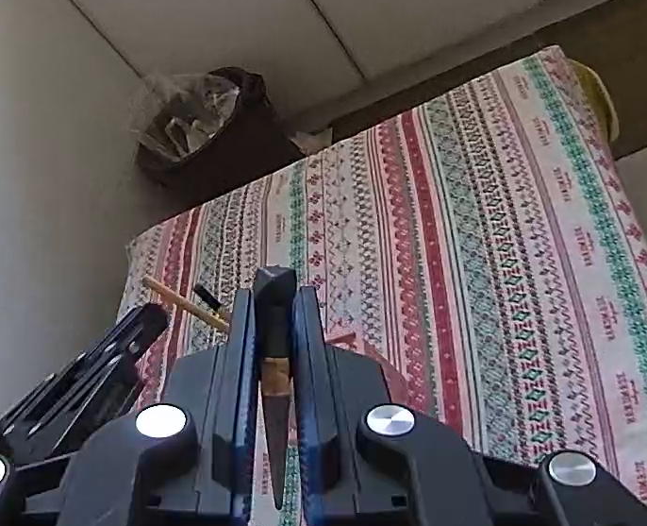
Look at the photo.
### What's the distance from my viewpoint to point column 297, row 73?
1120 mm

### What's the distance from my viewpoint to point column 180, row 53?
1075 mm

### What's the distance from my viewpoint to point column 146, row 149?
1040 mm

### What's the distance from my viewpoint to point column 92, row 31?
1014 mm

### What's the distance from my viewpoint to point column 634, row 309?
412 mm

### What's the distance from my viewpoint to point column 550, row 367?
427 mm

